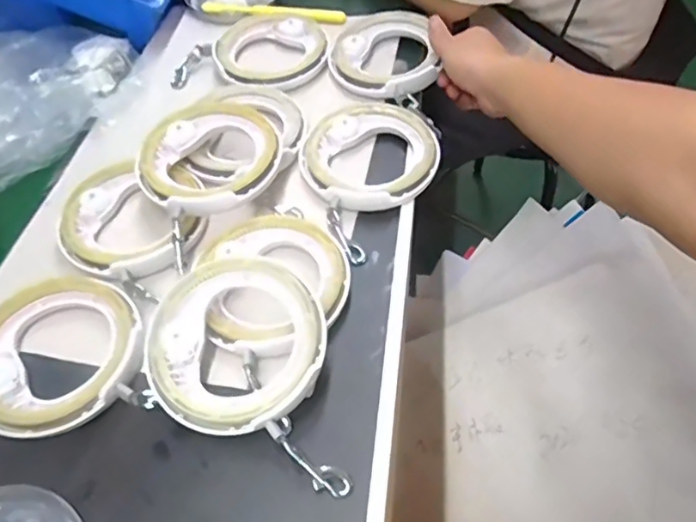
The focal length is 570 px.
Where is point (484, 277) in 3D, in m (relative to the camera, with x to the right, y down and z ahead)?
(0.218, 0.027, 0.909)

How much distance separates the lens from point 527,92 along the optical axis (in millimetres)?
475

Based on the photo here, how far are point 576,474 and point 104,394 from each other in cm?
63.7

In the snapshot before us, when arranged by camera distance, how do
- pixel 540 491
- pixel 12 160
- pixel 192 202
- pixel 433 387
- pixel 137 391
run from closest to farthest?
pixel 137 391, pixel 192 202, pixel 12 160, pixel 540 491, pixel 433 387

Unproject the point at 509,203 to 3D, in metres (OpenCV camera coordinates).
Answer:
(0.427, -0.151, 1.503)

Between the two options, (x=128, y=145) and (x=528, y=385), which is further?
(x=528, y=385)

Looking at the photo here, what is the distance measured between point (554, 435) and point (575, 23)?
567mm

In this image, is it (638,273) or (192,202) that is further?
(638,273)

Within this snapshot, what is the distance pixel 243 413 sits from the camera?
1.293ft

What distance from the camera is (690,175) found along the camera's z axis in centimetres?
34.1

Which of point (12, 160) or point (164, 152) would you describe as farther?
point (12, 160)

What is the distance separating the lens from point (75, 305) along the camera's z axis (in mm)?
489

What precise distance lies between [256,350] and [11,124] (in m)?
0.41

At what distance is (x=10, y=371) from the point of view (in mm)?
442

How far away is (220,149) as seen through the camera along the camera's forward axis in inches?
24.14

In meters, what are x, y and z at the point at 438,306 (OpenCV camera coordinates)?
(0.151, 0.077, 0.947)

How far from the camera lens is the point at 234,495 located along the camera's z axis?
1.290 feet

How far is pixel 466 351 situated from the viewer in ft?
2.94

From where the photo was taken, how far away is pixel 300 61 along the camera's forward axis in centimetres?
65.8

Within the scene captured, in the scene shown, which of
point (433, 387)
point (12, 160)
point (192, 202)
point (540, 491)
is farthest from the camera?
point (433, 387)

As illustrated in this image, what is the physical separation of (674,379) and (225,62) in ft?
2.16

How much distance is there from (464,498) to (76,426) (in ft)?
2.11

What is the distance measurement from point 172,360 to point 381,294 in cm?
17.6
